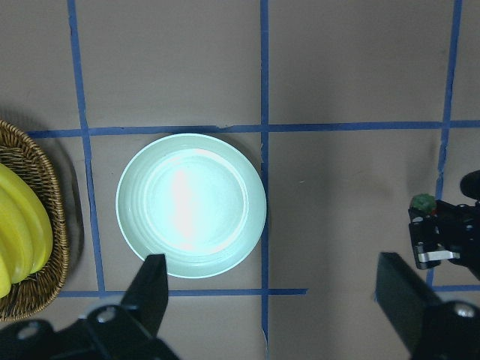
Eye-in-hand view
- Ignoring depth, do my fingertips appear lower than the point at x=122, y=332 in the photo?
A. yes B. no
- B.
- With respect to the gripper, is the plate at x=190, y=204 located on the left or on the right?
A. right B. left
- B.
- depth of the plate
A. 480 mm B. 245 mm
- A.
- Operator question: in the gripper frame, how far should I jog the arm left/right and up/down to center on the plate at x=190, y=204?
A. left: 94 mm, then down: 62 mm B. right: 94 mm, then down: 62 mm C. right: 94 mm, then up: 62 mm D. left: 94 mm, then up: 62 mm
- A.
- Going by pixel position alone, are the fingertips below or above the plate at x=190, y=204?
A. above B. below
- B.
